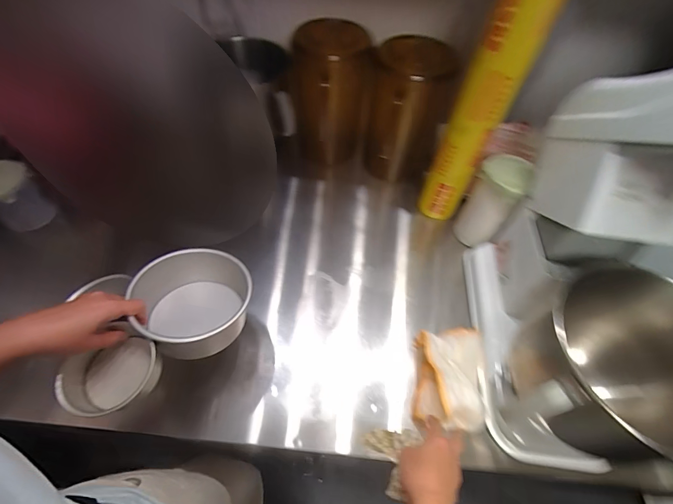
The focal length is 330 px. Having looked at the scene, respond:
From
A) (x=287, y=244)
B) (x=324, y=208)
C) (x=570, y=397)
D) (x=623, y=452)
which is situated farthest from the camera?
(x=324, y=208)

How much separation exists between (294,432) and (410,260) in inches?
16.62

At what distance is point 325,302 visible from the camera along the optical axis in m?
0.675

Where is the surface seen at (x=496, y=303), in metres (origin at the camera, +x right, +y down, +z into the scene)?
(0.346, 0.111, 0.721)

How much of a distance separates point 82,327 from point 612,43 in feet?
3.395

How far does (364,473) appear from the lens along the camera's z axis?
3.838 ft

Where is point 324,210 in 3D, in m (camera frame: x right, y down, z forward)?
(-0.030, -0.103, 0.822)

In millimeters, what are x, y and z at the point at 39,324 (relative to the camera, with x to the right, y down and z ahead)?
(-334, 81, 376)

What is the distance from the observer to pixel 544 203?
544 mm

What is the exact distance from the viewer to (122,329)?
0.448 m

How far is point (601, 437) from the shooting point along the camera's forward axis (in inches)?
16.56

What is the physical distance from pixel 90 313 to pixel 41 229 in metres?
0.580

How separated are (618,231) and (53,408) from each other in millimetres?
865

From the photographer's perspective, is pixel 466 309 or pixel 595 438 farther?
pixel 466 309

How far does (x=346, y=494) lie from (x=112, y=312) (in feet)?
3.649

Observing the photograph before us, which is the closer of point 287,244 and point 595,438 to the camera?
point 595,438

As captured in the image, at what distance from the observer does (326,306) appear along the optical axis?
0.668 meters

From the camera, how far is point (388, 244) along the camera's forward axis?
764 mm

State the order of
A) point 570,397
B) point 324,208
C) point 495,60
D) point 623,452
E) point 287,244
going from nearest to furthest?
1. point 570,397
2. point 623,452
3. point 495,60
4. point 287,244
5. point 324,208

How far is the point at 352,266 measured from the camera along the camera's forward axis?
2.365ft

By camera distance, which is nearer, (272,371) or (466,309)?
(272,371)

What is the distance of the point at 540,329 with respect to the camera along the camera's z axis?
481 millimetres

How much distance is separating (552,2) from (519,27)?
42mm
